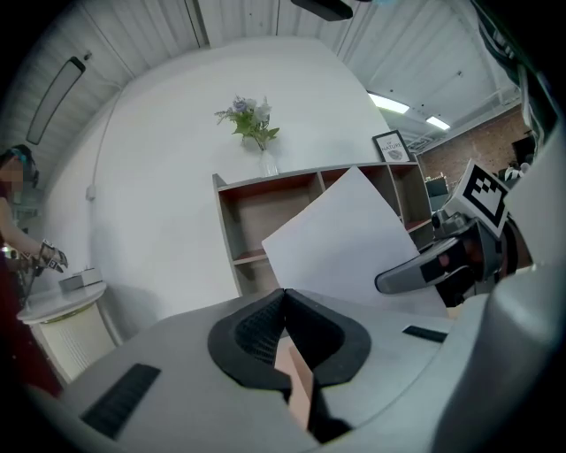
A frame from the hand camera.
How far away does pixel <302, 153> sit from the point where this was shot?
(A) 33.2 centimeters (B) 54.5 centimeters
B
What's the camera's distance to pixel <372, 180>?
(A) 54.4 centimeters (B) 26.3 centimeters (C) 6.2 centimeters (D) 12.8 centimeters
A
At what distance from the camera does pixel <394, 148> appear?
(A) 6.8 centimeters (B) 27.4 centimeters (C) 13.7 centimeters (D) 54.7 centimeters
D
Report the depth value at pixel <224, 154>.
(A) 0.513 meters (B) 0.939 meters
A
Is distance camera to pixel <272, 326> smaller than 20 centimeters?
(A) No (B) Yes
B
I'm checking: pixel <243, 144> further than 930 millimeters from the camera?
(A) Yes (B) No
B
